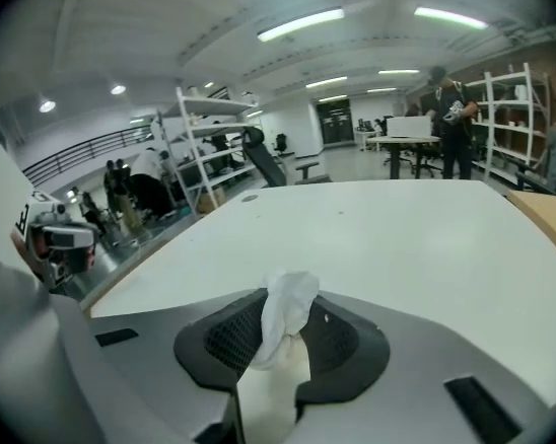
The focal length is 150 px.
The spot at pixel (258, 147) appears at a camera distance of 1.2 m.
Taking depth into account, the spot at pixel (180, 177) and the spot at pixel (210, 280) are 2.5 m apart.
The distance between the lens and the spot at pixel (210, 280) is 0.2 m.
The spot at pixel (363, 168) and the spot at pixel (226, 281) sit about 3.8 m from each other.
